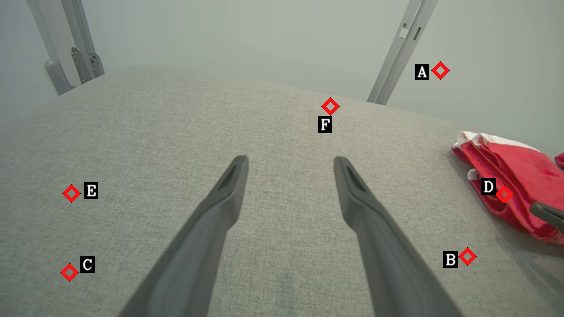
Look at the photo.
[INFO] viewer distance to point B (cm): 19
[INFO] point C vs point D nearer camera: point C
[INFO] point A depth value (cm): 67
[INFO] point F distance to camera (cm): 38
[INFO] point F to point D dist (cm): 25
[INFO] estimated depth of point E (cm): 18
